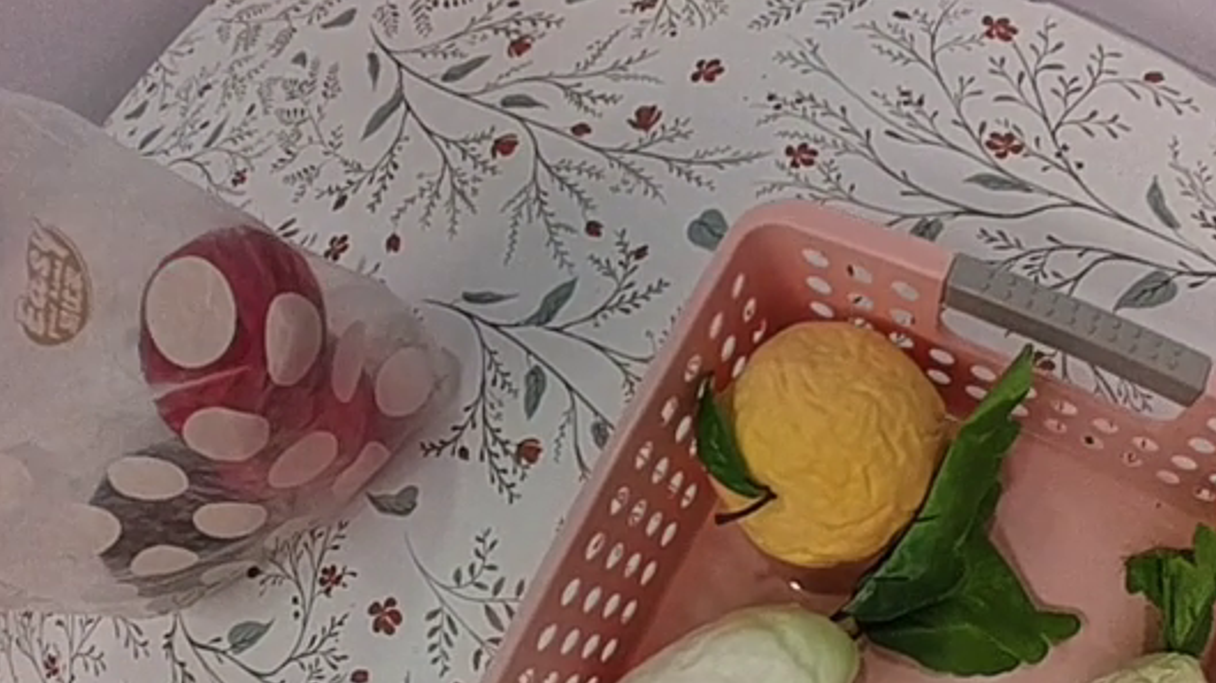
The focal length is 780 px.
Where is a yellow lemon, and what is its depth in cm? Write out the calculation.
Pixel: (833, 410)
Endpoints: (822, 323), (855, 560)
Size in the image = sqrt((855 - 822)^2 + (560 - 323)^2) = 239 px
True size ≈ 7.0 cm
Depth = focal length * true size / size in the image = 780 * 7.0 / 239 = 22.8 cm
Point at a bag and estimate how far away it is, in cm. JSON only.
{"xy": [194, 387], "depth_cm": 19.5}
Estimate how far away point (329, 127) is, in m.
0.409
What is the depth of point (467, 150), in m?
0.373
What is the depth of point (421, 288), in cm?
35.1
